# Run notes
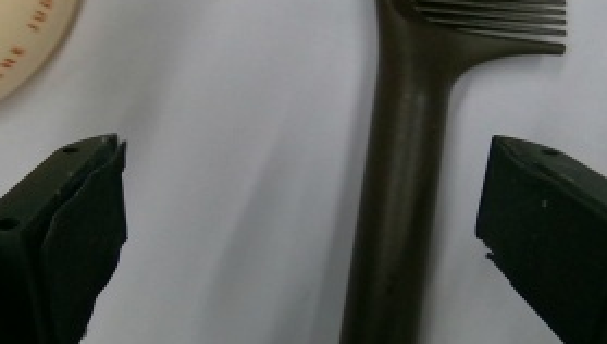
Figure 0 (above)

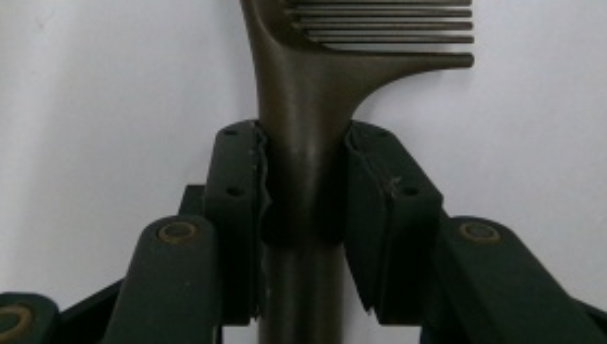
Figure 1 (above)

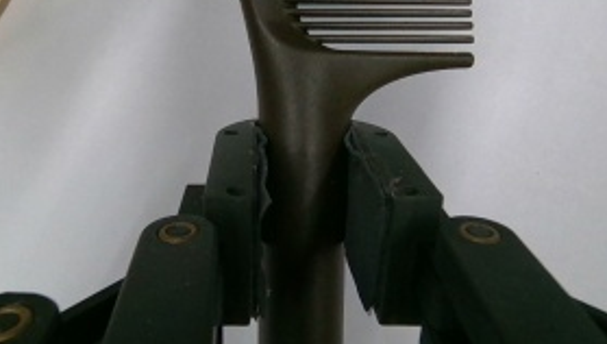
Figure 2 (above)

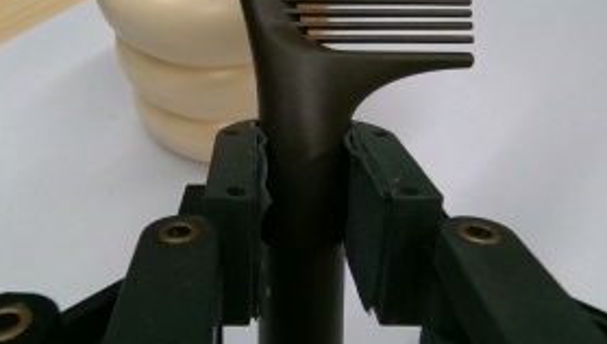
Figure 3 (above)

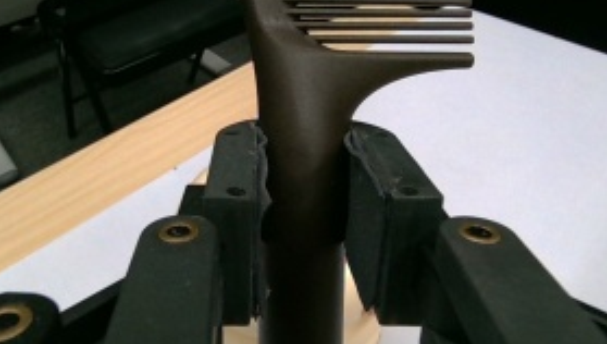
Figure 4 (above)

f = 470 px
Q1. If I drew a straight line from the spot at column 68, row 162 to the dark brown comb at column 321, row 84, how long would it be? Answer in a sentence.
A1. The estimated distance from the dark brown comb at column 321, row 84 to the spot at column 68, row 162 is 362 mm.

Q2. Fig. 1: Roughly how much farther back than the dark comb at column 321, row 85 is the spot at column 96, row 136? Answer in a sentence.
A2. The range offset of the spot at column 96, row 136 beyond the dark comb at column 321, row 85 is 22 mm.

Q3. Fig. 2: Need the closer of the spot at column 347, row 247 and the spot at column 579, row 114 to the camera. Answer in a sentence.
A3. Looking at the spot at column 347, row 247 and the spot at column 579, row 114, what sits nearer the lens is the spot at column 347, row 247.

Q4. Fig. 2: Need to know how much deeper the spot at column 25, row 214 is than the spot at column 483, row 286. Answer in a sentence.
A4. The spot at column 25, row 214 is more remote from the camera than the spot at column 483, row 286 by 80 mm.

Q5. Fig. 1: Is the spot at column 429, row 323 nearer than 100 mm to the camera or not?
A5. Yes

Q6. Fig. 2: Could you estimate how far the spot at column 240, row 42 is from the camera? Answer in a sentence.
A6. Measured from the camera, the spot at column 240, row 42 is 152 mm away.

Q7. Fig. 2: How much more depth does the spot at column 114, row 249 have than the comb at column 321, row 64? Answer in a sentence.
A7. Along the optical axis, the spot at column 114, row 249 is offset behind the comb at column 321, row 64 by 54 mm.

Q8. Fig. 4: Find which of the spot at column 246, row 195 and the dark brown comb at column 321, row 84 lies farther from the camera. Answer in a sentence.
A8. For the spot at column 246, row 195 versus the dark brown comb at column 321, row 84, the deeper object is the dark brown comb at column 321, row 84.

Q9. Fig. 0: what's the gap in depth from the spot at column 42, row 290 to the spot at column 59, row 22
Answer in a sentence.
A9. Relative to the camera, the spot at column 59, row 22 is deeper than the spot at column 42, row 290 by 64 mm.

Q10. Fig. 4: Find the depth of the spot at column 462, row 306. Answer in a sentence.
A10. From the lens, the spot at column 462, row 306 is about 66 mm away.

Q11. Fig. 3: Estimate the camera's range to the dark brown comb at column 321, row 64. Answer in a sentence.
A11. From the lens, the dark brown comb at column 321, row 64 is about 98 mm away.

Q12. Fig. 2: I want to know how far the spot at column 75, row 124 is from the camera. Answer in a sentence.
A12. The z-distance from the camera to the spot at column 75, row 124 is 147 mm.

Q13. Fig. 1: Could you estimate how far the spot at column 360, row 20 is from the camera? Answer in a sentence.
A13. Along the camera's viewing axis, the spot at column 360, row 20 is 90 mm out.

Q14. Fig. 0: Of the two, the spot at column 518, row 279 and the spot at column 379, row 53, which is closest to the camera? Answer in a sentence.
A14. Of the spot at column 518, row 279 and the spot at column 379, row 53, the shallower in depth is the spot at column 518, row 279.

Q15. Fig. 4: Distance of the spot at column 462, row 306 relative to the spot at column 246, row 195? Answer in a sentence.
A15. From the spot at column 246, row 195 to the spot at column 462, row 306 it is 36 mm.

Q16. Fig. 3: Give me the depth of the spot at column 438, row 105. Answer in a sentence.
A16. The range from the camera to the spot at column 438, row 105 is 266 mm.

